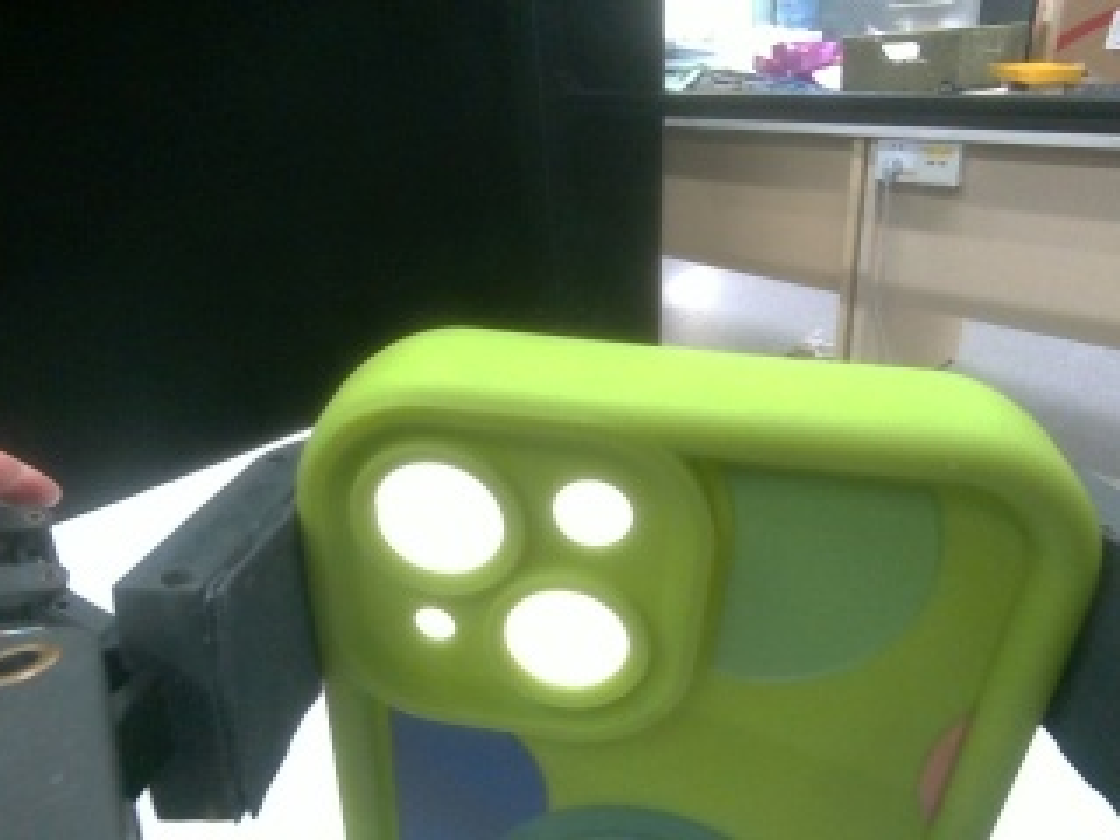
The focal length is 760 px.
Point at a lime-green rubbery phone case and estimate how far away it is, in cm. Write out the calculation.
Position in the image: (701, 575)
Endpoints: (309, 584), (1093, 584)
Apparent span = 1093 − 309 = 784 px
Real span ≈ 7.8 cm
Depth = focal length × real span / apparent span = 760 × 7.8 / 784 = 7.6 cm
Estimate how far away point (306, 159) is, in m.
1.159
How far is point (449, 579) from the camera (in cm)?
7.9
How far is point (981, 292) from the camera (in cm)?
153.9
